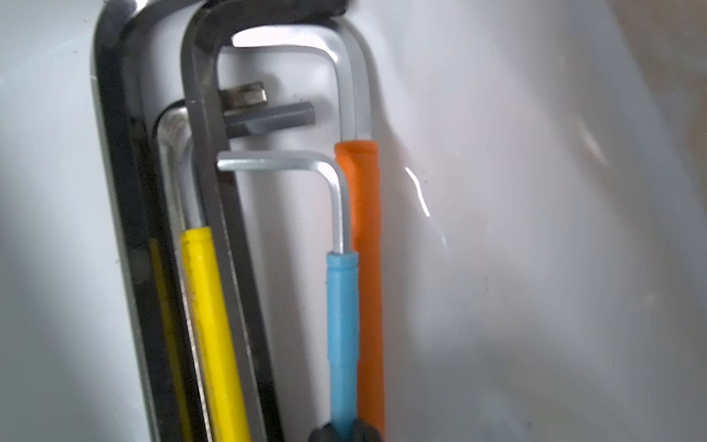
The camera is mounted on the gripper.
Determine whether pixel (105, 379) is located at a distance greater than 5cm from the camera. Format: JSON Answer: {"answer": true}
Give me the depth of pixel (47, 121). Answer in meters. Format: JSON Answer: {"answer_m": 0.098}
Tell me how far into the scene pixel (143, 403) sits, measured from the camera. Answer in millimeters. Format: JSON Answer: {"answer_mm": 104}
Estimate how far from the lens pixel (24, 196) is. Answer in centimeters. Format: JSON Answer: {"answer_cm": 9.7}
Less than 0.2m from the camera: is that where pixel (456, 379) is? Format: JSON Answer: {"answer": true}
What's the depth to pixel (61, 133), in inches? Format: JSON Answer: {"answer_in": 3.9}
